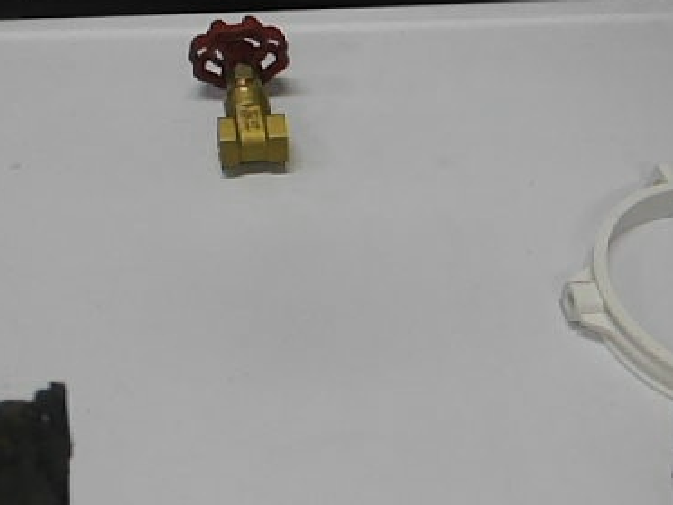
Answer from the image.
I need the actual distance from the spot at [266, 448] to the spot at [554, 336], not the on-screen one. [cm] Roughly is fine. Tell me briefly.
Estimated: 14cm.
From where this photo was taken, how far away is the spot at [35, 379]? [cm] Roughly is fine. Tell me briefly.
Roughly 37cm.
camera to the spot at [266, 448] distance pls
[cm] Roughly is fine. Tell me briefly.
Maybe 35cm.
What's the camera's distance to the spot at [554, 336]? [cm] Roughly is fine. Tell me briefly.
That's 39cm.
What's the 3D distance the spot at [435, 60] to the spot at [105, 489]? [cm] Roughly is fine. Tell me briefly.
Just about 30cm.
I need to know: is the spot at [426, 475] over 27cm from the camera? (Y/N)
Y
